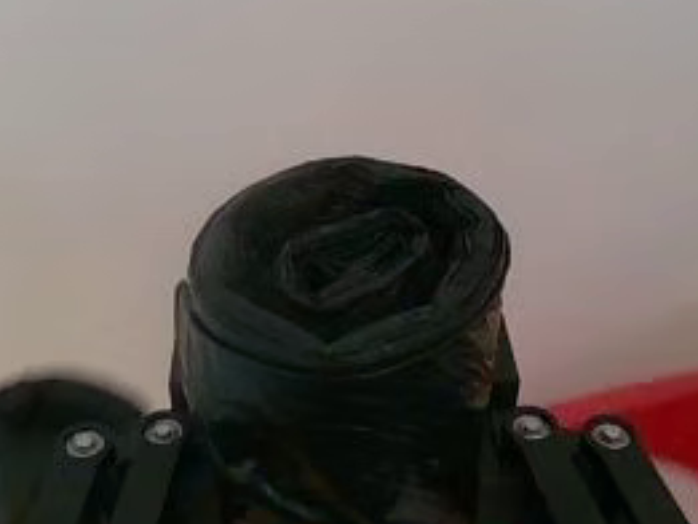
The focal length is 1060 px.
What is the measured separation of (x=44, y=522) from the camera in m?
0.141

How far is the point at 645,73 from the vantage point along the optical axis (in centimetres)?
45.6

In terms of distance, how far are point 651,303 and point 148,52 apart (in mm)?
272

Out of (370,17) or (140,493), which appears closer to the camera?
(140,493)

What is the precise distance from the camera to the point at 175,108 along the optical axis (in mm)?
373

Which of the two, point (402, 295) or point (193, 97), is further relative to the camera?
point (193, 97)

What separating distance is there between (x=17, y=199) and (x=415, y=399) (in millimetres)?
256

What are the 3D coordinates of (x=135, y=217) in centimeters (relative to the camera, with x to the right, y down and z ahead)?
(-7.8, -1.6, 38.1)

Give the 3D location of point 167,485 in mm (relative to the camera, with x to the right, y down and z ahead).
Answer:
(-26, 31, 148)

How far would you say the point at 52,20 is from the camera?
34.5 cm

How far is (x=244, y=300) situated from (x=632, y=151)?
0.353 metres

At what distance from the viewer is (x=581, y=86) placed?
444 millimetres

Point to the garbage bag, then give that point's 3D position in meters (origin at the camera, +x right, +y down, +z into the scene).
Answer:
(343, 268), at (-0.001, 0.001, 0.150)

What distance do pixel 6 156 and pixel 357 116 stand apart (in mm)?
131

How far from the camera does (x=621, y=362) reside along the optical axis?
50.9 centimetres

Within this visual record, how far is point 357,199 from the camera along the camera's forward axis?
15.6cm

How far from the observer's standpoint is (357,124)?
40.5cm
